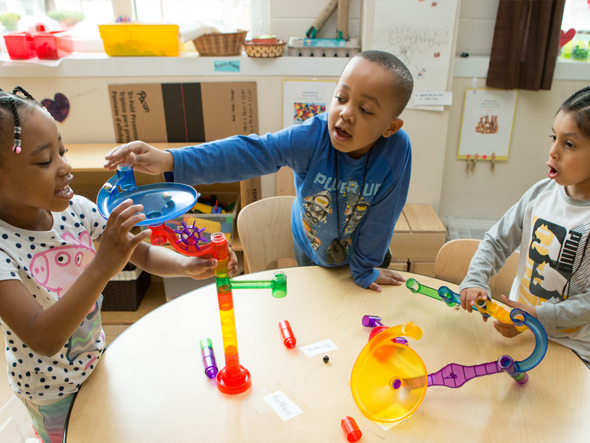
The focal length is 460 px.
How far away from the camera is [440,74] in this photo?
7.73ft

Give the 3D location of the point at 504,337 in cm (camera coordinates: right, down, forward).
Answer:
(54, 30, 115)

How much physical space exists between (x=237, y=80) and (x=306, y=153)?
1.31 meters

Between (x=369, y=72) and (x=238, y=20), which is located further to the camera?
(x=238, y=20)

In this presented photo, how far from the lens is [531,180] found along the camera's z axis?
268 cm

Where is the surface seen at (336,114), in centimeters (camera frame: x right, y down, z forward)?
(11, -28, 119)

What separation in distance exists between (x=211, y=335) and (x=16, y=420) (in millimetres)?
873

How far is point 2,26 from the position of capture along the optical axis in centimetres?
259

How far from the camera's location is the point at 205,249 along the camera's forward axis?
0.89 m

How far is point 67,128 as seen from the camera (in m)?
2.53

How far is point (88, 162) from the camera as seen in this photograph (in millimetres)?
2220

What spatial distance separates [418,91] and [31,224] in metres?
1.97

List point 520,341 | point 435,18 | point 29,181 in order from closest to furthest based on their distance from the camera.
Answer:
point 29,181 < point 520,341 < point 435,18

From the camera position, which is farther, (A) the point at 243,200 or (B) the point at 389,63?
(A) the point at 243,200

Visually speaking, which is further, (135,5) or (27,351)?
(135,5)

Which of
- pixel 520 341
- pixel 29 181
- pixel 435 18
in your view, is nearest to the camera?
pixel 29 181

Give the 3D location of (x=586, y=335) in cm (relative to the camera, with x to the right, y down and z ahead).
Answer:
(78, 31, 119)

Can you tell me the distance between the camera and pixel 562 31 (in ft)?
8.09

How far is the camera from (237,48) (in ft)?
7.83

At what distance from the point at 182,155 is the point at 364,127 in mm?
461

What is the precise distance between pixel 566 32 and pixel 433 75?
2.65 ft

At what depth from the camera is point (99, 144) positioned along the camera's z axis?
2.53m

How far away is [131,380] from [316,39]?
1.94m
